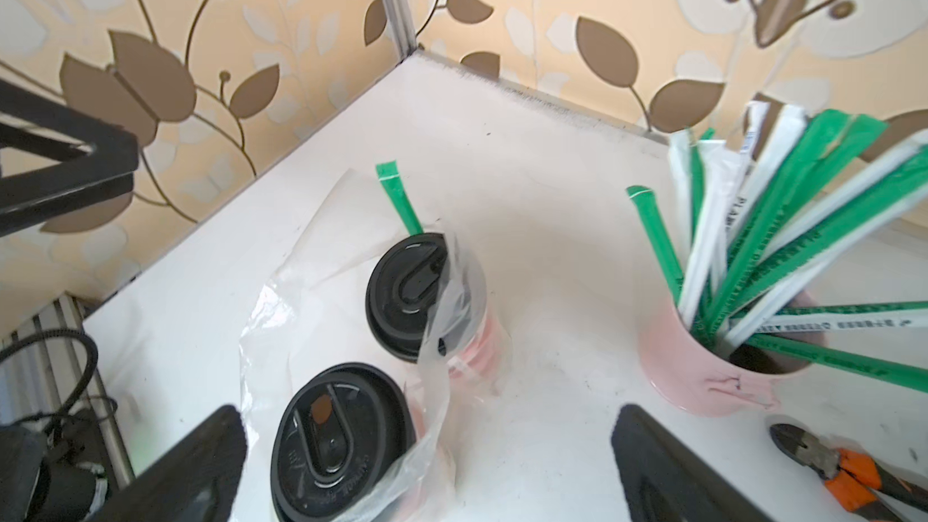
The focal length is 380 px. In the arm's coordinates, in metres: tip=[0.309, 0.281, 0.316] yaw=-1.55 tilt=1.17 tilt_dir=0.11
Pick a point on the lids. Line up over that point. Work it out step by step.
Lids: pixel (339, 446)
Where the gripper would land: (497, 518)
Gap right in the image ≈ -0.076 m
Gap up in the image ≈ 0.021 m
Image right, in the arm's axes = (cos(yaw), sin(yaw)) = (cos(-1.55), sin(-1.55)) = (0.021, -1.000)
Image up, in the arm's axes = (-sin(yaw), cos(yaw)) = (1.000, 0.021)
Move = gap right × image right + gap up × image up = -0.076 × (0.021, -1.000) + 0.021 × (1.000, 0.021) = (0.019, 0.076) m
Goal = tip + move = (0.309, 0.281) + (0.019, 0.076) = (0.328, 0.357) m
Distance to move = √(0.019² + 0.076²) = 0.078 m
Lined up before moving (within 0.02 m)? 0.078 ≥ 0.02, so no
